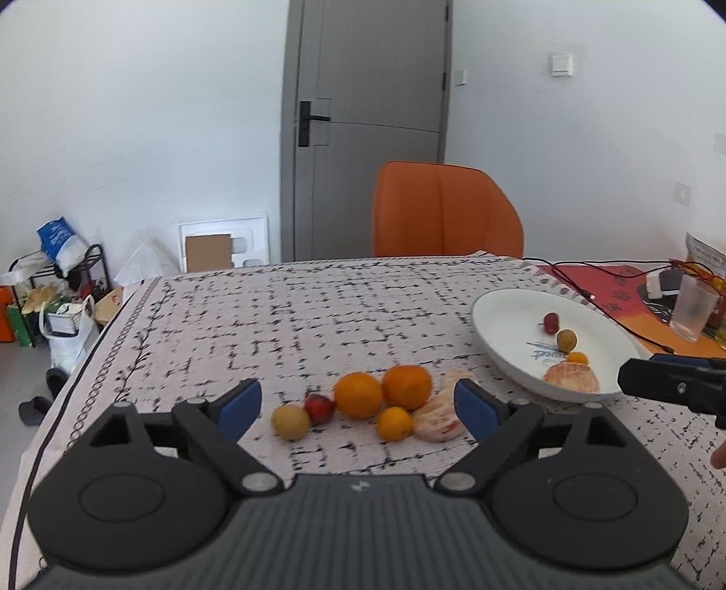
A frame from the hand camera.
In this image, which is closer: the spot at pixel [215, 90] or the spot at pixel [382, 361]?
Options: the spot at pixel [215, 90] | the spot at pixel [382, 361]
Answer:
the spot at pixel [382, 361]
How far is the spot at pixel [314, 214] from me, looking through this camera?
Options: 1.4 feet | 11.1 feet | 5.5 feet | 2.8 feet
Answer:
5.5 feet
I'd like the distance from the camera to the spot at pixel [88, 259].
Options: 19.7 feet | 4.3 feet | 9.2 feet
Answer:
4.3 feet
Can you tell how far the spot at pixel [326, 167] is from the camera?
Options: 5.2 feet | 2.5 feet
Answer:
5.2 feet
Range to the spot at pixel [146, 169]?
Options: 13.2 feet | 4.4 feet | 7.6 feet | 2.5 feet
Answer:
4.4 feet
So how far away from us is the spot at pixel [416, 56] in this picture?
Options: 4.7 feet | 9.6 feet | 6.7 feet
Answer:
4.7 feet
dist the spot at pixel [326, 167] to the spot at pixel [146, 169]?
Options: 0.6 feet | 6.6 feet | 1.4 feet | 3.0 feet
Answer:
3.0 feet
